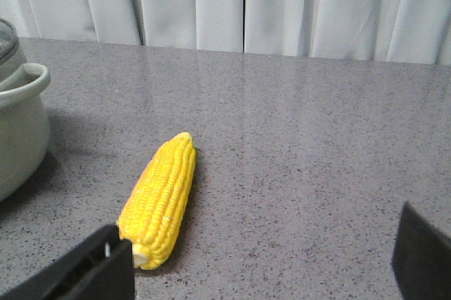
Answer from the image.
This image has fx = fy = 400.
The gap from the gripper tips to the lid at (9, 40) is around 0.389 metres.
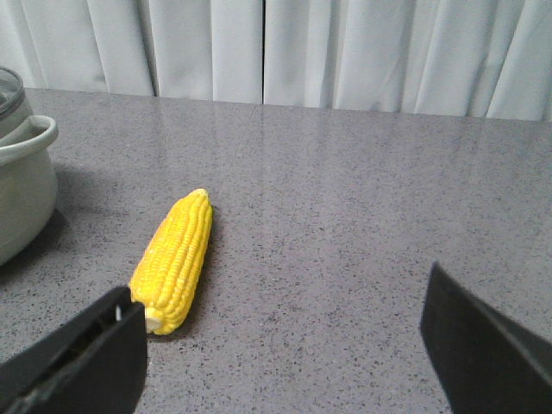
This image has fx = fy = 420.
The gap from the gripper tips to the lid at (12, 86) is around 0.400 metres.
